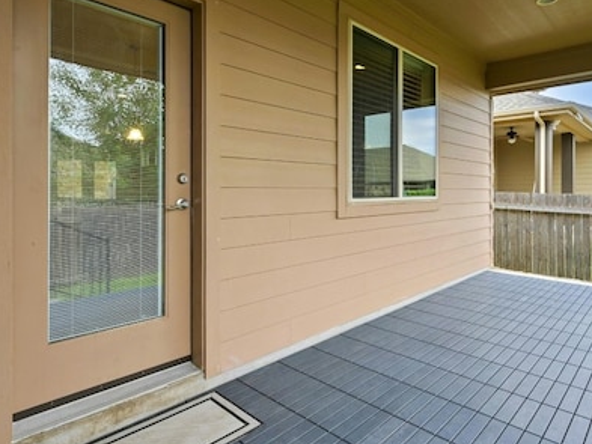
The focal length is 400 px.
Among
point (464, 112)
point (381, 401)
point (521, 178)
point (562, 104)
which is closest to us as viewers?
point (381, 401)

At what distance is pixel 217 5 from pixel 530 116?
5982 millimetres

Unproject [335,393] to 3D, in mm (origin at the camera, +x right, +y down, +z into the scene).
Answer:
(228, 892, 2146)

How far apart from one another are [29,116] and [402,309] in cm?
297

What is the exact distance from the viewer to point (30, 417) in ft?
6.10

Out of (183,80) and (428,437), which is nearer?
(428,437)

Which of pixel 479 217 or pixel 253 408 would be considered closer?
pixel 253 408

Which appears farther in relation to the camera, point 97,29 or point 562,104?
point 562,104

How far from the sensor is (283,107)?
2509mm

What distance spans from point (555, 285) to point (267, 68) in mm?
3813

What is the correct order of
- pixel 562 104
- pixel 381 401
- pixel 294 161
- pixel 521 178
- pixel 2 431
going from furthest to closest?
pixel 521 178
pixel 562 104
pixel 294 161
pixel 381 401
pixel 2 431

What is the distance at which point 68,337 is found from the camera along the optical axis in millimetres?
1929

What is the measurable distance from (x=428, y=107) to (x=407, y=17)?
0.89 m

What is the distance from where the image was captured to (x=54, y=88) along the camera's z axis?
1.83 metres

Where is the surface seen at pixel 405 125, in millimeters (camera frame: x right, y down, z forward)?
(1052, -914, 3545)

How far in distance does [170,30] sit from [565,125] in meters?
7.78

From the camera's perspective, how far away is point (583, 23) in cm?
330

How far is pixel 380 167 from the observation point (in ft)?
10.9

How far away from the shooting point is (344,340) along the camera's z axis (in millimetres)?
2871

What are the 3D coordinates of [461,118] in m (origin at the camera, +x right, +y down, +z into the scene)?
(1.94, -1.21, 4.28)

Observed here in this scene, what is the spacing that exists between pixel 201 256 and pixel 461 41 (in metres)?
3.70

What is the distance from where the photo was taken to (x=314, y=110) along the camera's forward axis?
8.85 feet

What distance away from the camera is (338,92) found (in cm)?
284
